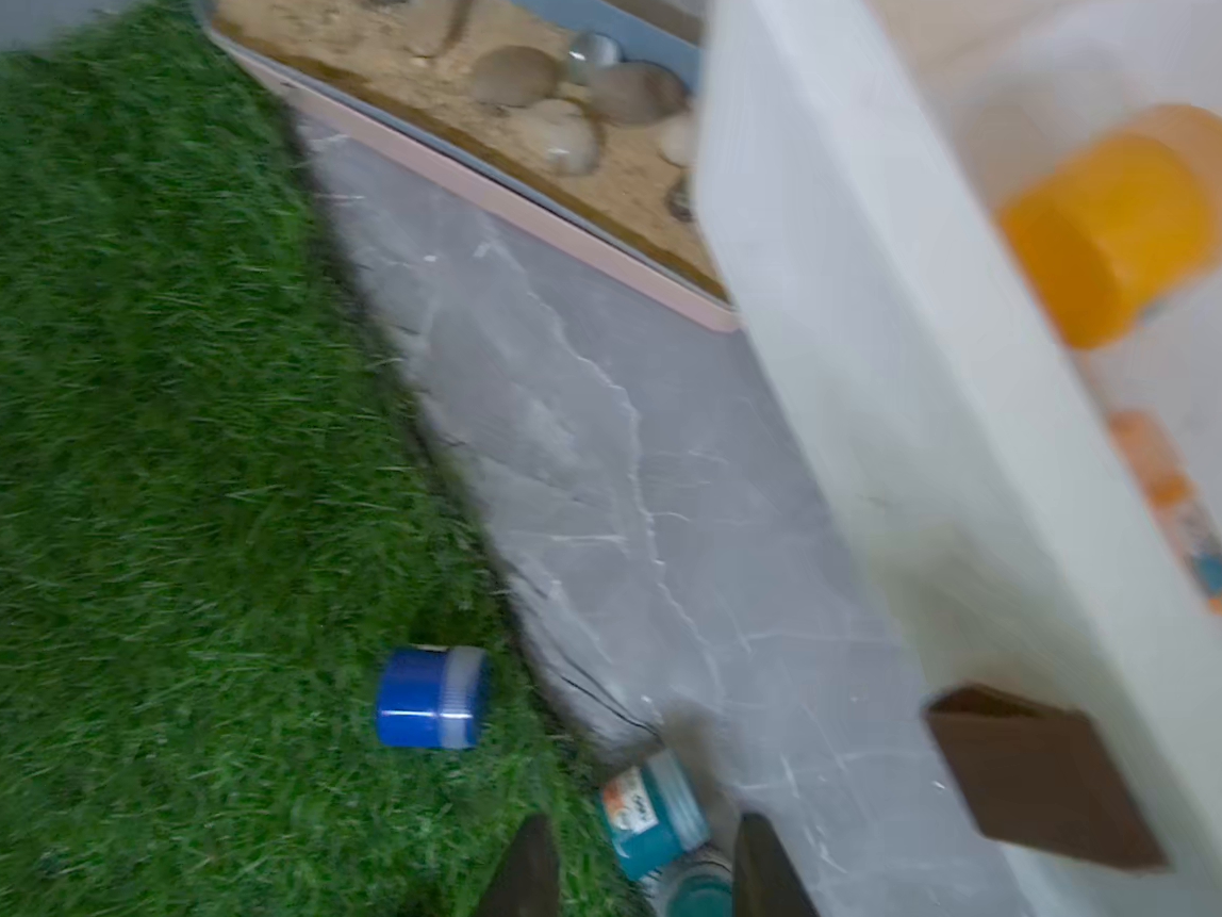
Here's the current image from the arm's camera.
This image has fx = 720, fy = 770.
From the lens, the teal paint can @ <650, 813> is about 0.274 m away.
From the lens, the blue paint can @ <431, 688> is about 0.262 m away.
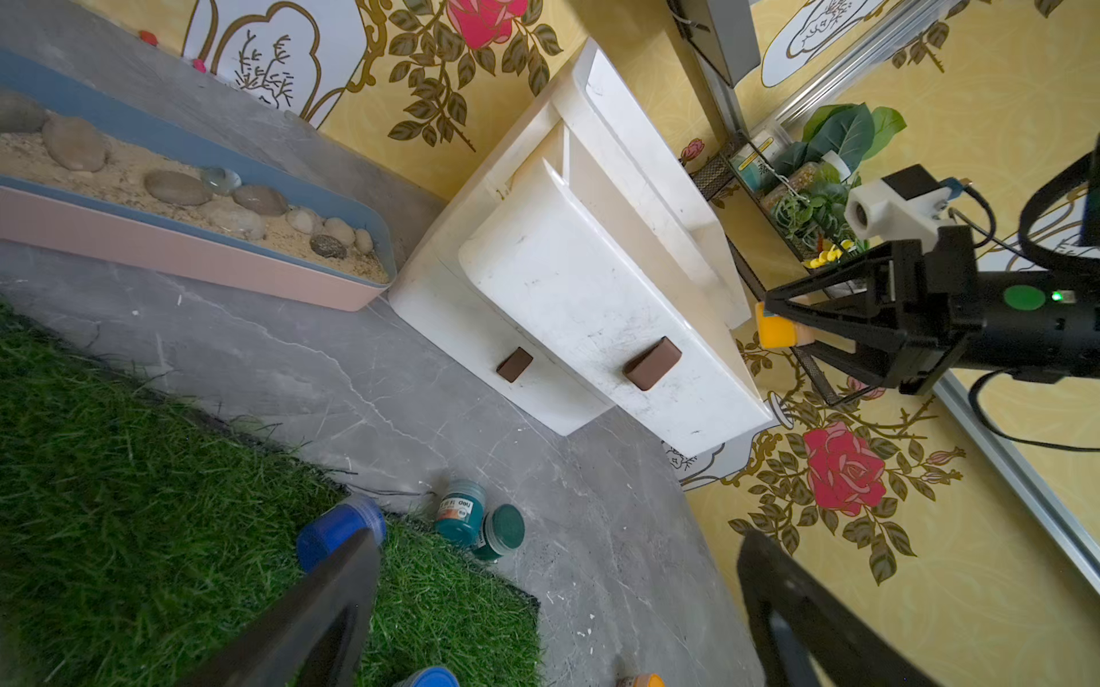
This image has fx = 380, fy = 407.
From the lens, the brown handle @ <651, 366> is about 0.255 m away.
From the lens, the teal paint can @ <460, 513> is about 0.279 m away.
